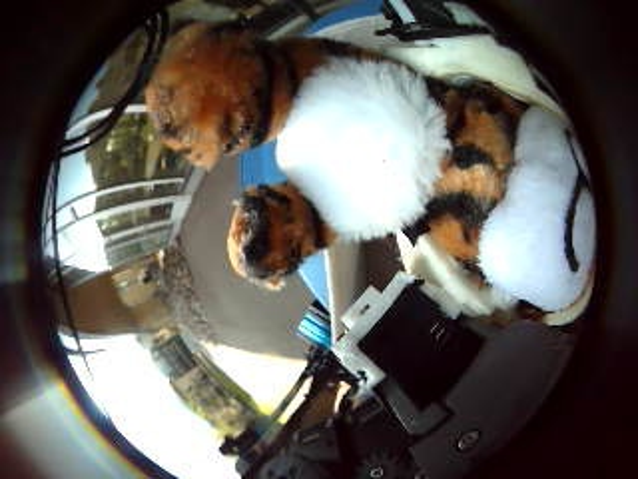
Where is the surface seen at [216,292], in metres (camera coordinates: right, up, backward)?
(-2.053, -1.161, -2.595)

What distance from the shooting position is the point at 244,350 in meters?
3.018

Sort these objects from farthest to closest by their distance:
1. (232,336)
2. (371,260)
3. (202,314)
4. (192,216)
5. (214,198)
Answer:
(202,314)
(232,336)
(192,216)
(214,198)
(371,260)

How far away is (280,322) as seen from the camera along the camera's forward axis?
6.015 feet

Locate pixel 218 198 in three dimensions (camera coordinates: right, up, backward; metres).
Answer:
(-1.287, 0.473, -1.716)

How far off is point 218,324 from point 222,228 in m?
3.312

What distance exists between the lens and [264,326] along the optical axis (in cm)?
207.0

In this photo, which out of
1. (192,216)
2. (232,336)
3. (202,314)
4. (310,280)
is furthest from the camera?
(202,314)

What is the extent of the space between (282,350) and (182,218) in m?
3.220

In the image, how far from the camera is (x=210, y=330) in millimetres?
4011

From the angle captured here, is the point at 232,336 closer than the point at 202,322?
Yes

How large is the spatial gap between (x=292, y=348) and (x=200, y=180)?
2875 mm

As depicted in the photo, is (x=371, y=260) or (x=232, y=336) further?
(x=232, y=336)

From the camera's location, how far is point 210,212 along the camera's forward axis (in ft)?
6.216

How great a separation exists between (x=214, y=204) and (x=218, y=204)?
0.117 m

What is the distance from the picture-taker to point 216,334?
3.931 meters

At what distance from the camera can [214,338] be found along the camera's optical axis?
404.1cm

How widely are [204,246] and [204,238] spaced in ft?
0.573

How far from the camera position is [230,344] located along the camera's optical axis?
3.456 metres

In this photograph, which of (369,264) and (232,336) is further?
(232,336)

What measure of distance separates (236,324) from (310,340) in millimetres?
3092

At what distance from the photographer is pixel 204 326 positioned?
12.843ft

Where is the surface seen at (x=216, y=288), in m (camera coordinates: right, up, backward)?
(-1.988, -1.046, -2.530)
